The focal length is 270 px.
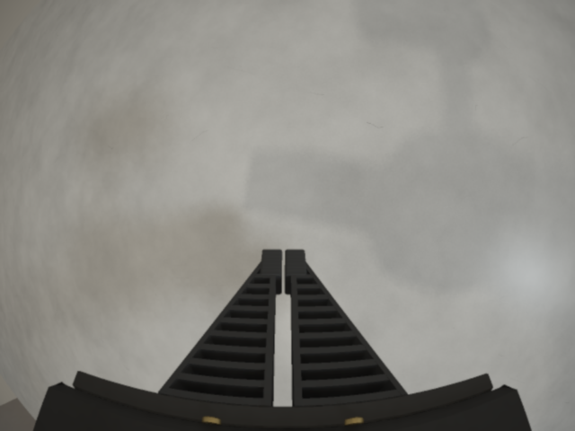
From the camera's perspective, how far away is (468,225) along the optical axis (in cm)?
13.6

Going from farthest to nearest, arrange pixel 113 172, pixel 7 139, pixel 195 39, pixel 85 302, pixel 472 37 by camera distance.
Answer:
pixel 7 139
pixel 85 302
pixel 113 172
pixel 195 39
pixel 472 37

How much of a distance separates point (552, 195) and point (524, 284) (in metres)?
0.063

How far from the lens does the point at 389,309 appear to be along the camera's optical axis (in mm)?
149

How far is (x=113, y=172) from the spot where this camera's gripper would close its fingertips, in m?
0.184

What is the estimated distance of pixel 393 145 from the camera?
5.73 inches

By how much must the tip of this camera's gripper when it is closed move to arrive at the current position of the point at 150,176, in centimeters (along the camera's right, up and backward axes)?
(-10.5, 4.9, -7.7)

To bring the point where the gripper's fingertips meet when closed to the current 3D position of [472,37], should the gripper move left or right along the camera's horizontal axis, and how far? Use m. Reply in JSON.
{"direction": "right", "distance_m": 0.129}

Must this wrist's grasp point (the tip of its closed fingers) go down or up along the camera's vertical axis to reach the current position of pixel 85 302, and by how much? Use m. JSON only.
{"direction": "down", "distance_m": 0.074}

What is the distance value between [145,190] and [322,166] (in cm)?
13.8

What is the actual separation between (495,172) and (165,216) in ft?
0.744

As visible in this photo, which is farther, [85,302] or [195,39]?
[85,302]

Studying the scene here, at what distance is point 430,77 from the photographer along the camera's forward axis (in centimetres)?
13.7

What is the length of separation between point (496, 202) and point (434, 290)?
0.220ft

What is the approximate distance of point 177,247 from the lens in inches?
7.25

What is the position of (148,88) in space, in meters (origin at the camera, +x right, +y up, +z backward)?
(-0.117, 0.107, -0.189)

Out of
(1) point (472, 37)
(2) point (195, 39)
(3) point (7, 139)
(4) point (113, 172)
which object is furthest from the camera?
(3) point (7, 139)

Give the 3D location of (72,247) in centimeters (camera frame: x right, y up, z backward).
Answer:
(-23.1, -3.4, -22.3)

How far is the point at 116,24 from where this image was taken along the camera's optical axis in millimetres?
204

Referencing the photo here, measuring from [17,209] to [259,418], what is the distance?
1.561 ft

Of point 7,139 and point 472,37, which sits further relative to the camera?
point 7,139

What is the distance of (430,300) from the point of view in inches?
5.61

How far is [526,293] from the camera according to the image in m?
0.124

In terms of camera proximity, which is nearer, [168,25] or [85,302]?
[168,25]

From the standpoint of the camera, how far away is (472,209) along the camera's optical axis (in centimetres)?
13.5

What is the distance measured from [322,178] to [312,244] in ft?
0.131

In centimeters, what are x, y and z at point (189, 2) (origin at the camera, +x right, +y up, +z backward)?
(-8.9, 19.4, -17.9)
